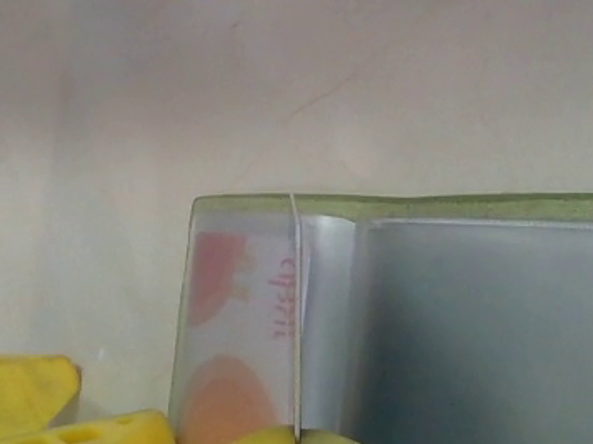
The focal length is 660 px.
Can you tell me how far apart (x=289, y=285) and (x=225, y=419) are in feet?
0.135

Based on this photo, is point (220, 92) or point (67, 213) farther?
point (67, 213)

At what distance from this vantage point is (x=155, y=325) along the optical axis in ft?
0.712

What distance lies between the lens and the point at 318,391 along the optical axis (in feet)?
0.452

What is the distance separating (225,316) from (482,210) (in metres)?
0.070

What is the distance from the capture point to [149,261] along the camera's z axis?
0.225 metres

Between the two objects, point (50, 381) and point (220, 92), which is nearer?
point (220, 92)

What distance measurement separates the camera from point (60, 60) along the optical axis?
311mm

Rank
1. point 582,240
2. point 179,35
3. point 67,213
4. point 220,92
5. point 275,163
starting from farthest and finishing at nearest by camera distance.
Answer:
point 67,213
point 179,35
point 220,92
point 275,163
point 582,240

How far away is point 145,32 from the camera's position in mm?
248

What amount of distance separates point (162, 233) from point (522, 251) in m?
0.137

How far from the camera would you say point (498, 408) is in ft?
0.361

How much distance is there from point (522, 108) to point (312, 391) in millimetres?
71

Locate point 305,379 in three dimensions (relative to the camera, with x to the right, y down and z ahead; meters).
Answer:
(0.002, 0.033, 0.138)

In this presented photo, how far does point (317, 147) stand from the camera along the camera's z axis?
0.168 m

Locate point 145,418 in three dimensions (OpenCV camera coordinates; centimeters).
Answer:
(-4.0, 5.3, 17.4)

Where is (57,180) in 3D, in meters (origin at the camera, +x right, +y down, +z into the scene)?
(-0.109, -0.019, 0.297)

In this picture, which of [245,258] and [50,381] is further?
[50,381]

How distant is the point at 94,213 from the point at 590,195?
7.88 inches

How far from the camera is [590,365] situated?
100mm

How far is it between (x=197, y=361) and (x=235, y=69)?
0.088m

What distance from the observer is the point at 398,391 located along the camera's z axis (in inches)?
4.90

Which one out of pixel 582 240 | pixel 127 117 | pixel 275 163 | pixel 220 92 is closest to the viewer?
pixel 582 240
